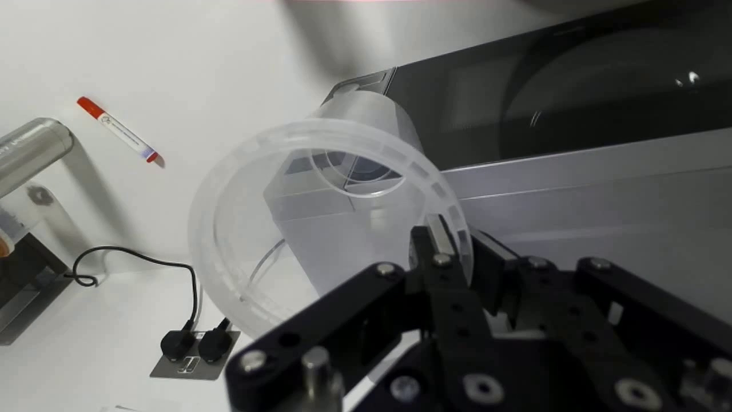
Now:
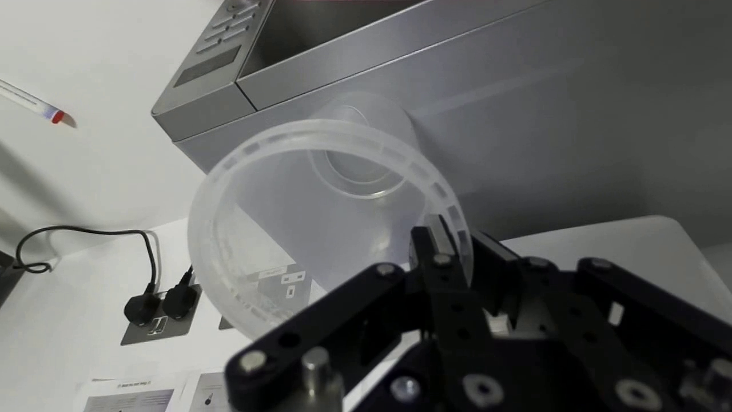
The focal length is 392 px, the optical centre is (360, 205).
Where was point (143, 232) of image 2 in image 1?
[191, 267]
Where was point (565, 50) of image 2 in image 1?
[640, 216]
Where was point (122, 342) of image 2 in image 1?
[152, 374]
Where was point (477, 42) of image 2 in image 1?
[561, 197]
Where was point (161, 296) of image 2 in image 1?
[197, 335]
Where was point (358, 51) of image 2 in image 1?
[456, 184]
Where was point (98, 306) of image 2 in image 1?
[134, 332]
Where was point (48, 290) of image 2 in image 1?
[90, 304]
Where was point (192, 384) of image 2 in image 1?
out of view
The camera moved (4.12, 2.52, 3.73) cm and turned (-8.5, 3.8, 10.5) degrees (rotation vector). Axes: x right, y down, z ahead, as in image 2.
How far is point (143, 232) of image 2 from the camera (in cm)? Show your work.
Same point in image 1: (191, 267)
Lens distortion: small
Without the rotation = (191, 267) rotated by (8.5, -3.8, -10.5) degrees = (172, 242)
Shift in x = 172 - 143 = 29 px
Pixels from centre = 172 - 360 = -188 px
Depth = (focal length × move right - pixels from centre × move ahead) / shift = (392 × 4.12 - (-188) × 3.73) / 29 = (1615.04 - (-701.24)) / 29 = 2316.28 / 29 = 79.9 cm
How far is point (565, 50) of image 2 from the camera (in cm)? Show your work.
Same point in image 1: (640, 216)
Lens distortion: small
Without the rotation = (640, 216) rotated by (8.5, -3.8, -10.5) degrees = (599, 111)
Shift in y = 111 - 50 = 61 px
Pixels from centre = 111 - 205 = -94 px
Depth = (focal length × move down - pixels from centre × move ahead) / shift = (392 × 2.52 - (-94) × 3.73) / 61 = (987.84 - (-350.62)) / 61 = 1338.46 / 61 = 21.9 cm
